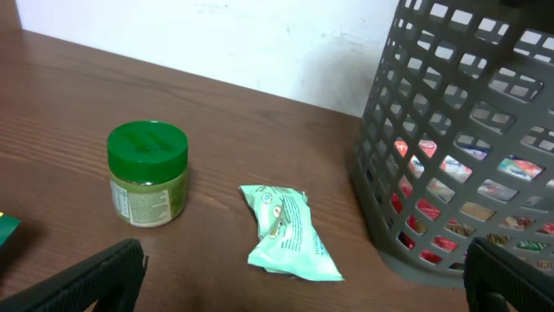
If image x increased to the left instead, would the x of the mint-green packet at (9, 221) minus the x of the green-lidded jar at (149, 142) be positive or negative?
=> positive
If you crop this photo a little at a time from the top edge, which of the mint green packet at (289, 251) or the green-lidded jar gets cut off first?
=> the green-lidded jar
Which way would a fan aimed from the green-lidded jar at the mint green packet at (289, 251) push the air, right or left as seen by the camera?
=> right
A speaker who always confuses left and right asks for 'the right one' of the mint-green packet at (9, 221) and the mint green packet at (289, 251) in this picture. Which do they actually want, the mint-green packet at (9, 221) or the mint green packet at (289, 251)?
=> the mint-green packet
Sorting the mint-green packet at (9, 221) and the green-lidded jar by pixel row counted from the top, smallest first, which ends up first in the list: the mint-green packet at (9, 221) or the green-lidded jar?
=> the green-lidded jar
